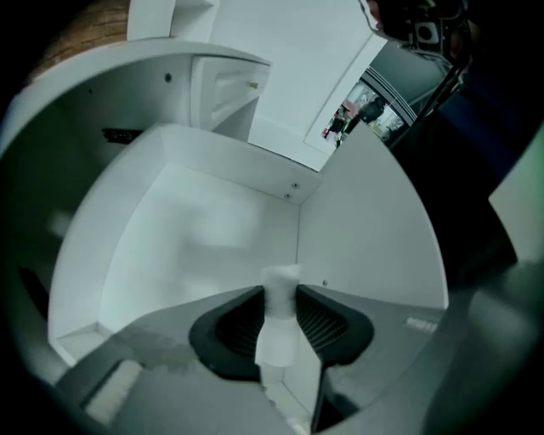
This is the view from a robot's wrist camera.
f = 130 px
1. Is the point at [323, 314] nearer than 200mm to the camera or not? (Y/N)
Y.
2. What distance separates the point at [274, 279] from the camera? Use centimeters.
10.4cm.
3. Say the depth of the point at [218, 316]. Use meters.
0.052m.
